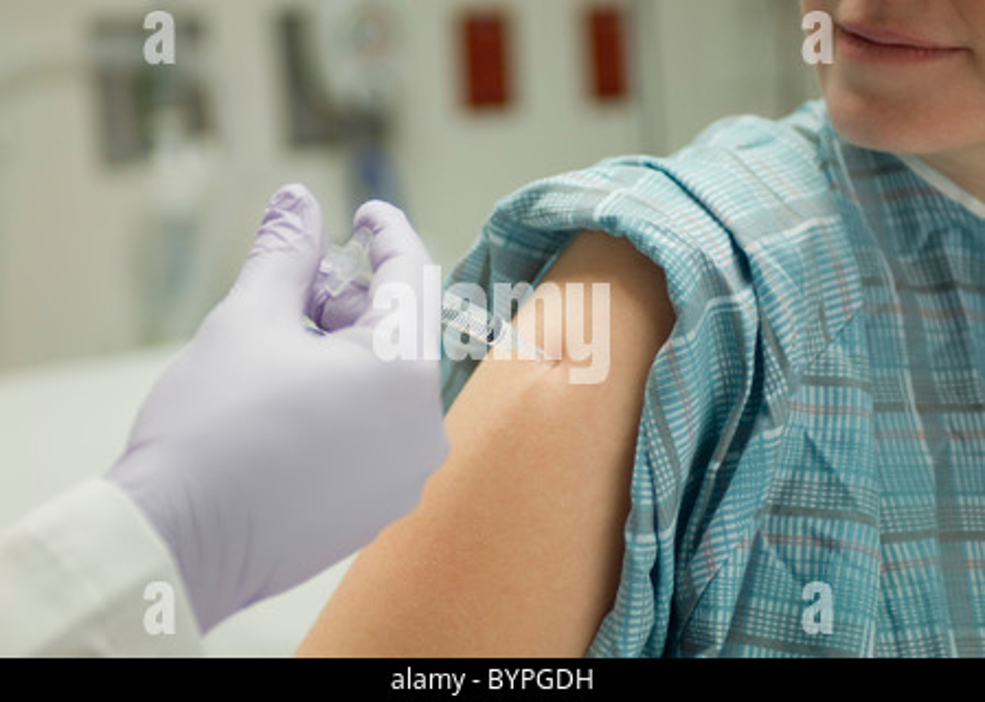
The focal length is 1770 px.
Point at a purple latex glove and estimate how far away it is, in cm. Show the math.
Location: (288, 420)
Edge pixels: (200, 626), (380, 205)
Span in pixels = sqrt((380 - 200)^2 + (626 - 205)^2) = 458 px
Real span: about 14.8 cm
Depth = focal length * real span / span in pixels = 1770 * 14.8 / 458 = 57.2 cm
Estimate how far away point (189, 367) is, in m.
0.578
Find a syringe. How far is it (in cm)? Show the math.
Location: (453, 303)
Edge pixels: (327, 253), (545, 356)
Span in pixels = sqrt((545 - 327)^2 + (356 - 253)^2) = 241 px
Real span: about 8.9 cm
Depth = focal length * real span / span in pixels = 1770 * 8.9 / 241 = 65.4 cm
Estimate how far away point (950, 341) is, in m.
0.745
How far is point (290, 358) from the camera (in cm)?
56.9
